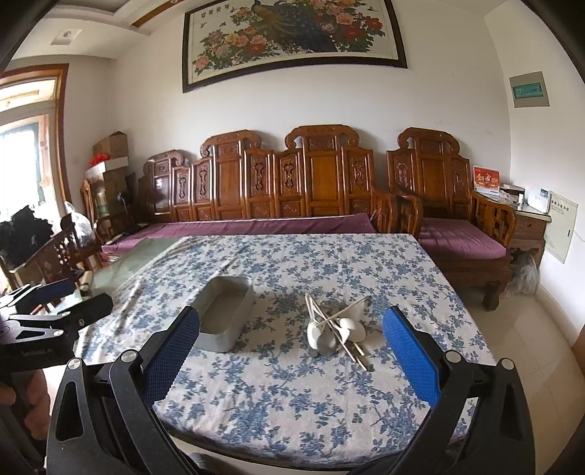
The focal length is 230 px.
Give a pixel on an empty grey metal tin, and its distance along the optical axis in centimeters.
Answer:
(224, 315), 50.7 centimeters

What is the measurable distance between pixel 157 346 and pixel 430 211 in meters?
1.681

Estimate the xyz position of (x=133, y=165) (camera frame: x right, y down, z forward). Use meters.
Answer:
(-1.621, -0.835, 1.783)

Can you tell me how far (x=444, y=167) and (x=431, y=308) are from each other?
1.336 m

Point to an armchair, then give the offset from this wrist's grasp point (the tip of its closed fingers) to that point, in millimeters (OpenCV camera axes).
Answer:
(461,227), offset (1073, -161, 995)

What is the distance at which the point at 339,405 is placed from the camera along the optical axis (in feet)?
0.928

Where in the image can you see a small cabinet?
[527,227]

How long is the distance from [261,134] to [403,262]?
1368 millimetres

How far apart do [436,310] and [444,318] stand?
0.107 ft

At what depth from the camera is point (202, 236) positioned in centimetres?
101.8

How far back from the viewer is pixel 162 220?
1804 mm

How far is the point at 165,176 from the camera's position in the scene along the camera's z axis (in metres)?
1.727

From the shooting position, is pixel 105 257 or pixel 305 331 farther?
pixel 105 257

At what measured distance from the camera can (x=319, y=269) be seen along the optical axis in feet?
2.213

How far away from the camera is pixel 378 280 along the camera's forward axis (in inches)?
23.31

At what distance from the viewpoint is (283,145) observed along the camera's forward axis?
153.3 cm

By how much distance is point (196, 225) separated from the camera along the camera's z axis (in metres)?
1.591

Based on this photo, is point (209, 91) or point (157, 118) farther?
point (157, 118)

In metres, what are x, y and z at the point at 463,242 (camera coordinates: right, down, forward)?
(0.895, -0.024, 0.924)

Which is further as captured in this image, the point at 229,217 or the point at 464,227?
the point at 229,217
